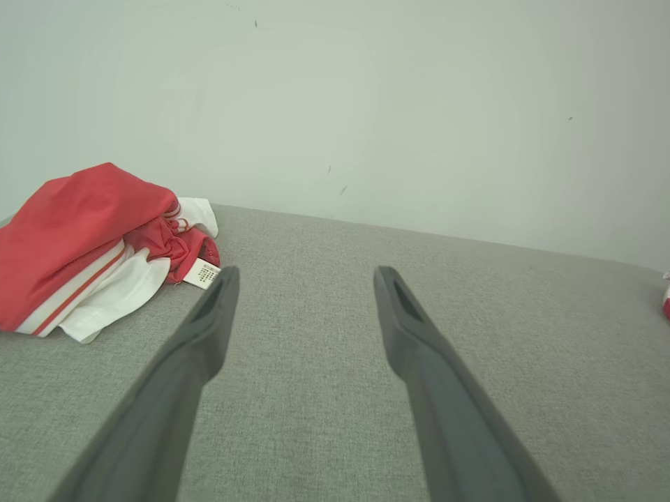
Measure how far the surface at [43, 137] and the surface at [201, 361] are from each other. Reply in plain English.
=> Straight line: 66.7 cm.
I want to know how far the surface at [495, 127] is from the surface at [542, 331]. Reply in plain English.
=> Around 39.4 cm.
Distance of the surface at [648, 466] from the lens? Reply in plain English.
=> Depth: 23.5 cm.
is the surface at [43, 137] closer than 100 cm to the camera
=> yes
